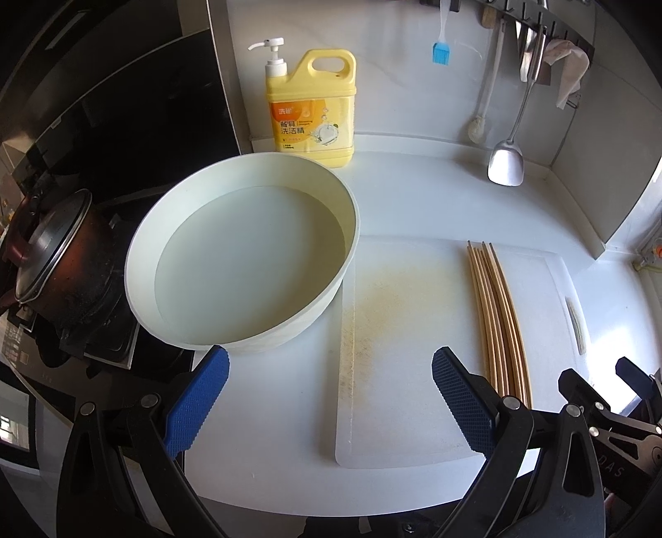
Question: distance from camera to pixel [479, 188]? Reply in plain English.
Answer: Looking through the camera, pixel [479, 188] is about 0.413 metres away.

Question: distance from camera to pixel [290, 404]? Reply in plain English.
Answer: Looking through the camera, pixel [290, 404] is about 0.229 metres away.

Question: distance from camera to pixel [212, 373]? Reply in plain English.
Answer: Looking through the camera, pixel [212, 373] is about 0.089 metres away.

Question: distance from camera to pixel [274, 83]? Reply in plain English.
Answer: Looking through the camera, pixel [274, 83] is about 0.290 metres away.

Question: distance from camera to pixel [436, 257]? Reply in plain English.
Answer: Looking through the camera, pixel [436, 257] is about 0.312 metres away.

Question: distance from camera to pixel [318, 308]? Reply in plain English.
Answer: Looking through the camera, pixel [318, 308] is about 0.229 metres away.

